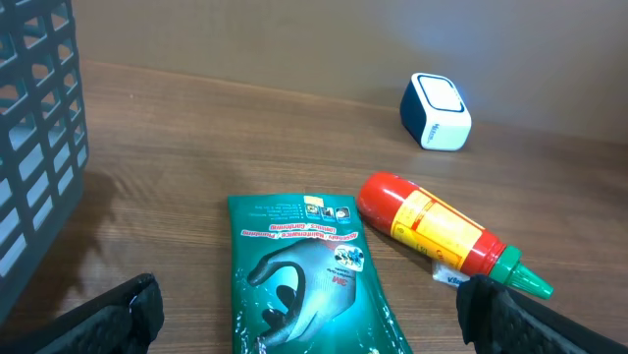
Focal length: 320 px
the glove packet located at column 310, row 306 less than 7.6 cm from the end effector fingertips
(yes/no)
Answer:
no
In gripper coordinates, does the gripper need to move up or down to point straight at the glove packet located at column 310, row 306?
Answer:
down
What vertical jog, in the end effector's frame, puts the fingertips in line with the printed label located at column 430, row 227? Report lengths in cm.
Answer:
10.0 down
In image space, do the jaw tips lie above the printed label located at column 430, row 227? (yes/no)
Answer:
no
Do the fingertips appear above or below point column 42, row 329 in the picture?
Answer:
above
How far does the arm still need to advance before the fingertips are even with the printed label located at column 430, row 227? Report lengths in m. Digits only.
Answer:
0.176
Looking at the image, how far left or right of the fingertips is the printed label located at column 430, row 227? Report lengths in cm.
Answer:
10.7 to the right
